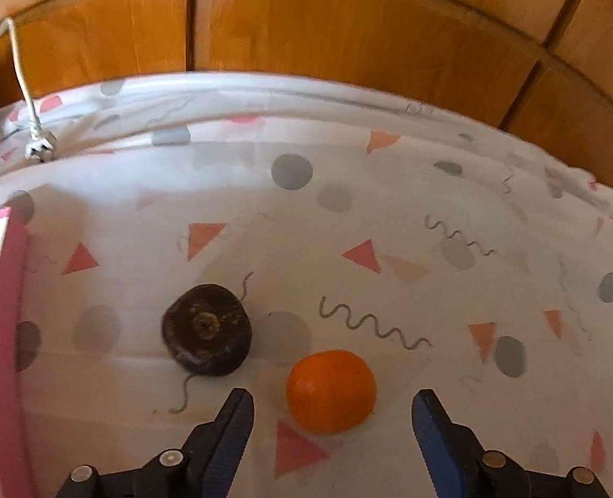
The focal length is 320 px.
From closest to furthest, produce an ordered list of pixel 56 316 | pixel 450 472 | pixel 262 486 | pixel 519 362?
pixel 450 472 < pixel 262 486 < pixel 56 316 < pixel 519 362

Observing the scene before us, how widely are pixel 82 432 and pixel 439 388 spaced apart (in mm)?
187

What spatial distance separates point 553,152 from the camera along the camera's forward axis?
361 mm

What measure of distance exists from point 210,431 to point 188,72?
1.104 feet

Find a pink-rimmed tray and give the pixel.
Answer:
[7, 362]

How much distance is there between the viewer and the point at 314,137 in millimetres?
237

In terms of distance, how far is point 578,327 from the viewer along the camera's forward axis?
19.6 cm

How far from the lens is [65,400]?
0.114 m

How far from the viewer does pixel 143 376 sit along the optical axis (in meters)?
0.133

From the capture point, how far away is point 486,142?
0.340 meters

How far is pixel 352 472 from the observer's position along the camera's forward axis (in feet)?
0.390

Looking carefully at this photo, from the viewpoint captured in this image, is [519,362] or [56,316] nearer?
[56,316]

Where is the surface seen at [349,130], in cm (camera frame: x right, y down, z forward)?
(3.1, -9.3, 23.8)

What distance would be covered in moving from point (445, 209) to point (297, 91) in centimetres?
18.7

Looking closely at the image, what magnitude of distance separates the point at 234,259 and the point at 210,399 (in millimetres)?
82

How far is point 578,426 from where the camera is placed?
0.461 feet

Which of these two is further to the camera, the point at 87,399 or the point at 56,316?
the point at 56,316

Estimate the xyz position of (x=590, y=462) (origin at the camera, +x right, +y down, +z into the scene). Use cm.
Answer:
(19.9, 13.8, 12.1)
